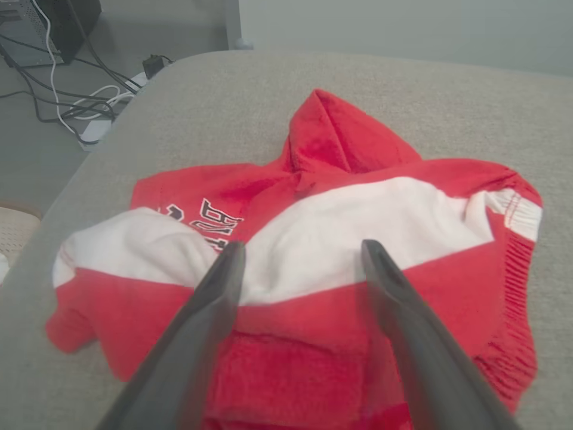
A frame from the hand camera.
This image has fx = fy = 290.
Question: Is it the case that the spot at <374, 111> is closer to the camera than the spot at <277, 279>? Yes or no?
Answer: No

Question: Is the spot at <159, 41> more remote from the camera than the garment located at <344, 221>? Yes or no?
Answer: Yes

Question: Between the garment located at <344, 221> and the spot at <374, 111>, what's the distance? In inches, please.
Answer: I'd say 6.1 in.

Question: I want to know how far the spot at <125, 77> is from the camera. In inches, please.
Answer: The spot at <125, 77> sits about 40.7 in away.

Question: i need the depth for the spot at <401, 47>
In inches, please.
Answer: Roughly 21.4 in from the viewpoint.

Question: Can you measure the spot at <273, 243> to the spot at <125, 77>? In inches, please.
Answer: Approximately 46.6 in.

